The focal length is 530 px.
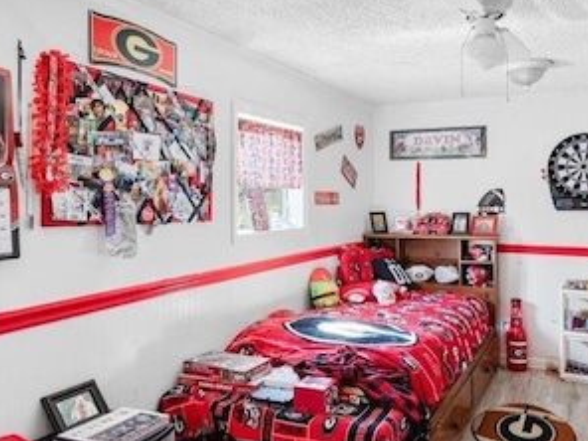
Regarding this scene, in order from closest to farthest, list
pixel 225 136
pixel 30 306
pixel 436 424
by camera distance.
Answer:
1. pixel 30 306
2. pixel 436 424
3. pixel 225 136

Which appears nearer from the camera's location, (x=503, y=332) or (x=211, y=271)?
(x=211, y=271)

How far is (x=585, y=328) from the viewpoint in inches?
165

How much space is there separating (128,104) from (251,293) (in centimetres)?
145

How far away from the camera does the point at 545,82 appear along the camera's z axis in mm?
4014

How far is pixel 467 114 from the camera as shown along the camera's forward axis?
15.5 ft

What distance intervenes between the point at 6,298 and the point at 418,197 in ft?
12.3

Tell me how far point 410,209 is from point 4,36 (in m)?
3.77

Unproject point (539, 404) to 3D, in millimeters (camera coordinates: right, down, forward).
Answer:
(1754, 1302, 3712)

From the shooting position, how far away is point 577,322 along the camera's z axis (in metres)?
4.25

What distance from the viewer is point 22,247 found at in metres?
2.09

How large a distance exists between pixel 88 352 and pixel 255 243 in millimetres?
1309

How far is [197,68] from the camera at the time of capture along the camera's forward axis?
115 inches

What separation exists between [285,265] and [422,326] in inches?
41.0

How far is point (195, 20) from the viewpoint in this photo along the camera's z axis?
2764 millimetres

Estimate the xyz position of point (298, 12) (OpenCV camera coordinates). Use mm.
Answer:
(32, -1016, 2572)

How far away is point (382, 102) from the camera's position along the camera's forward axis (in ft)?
16.3

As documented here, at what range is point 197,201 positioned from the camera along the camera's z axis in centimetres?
291

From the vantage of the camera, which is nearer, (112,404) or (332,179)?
(112,404)

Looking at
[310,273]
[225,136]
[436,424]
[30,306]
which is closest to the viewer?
[30,306]

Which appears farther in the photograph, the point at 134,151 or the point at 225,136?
the point at 225,136

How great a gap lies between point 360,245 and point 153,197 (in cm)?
252

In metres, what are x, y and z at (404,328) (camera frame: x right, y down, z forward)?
(0.69, 0.66, 3.25)
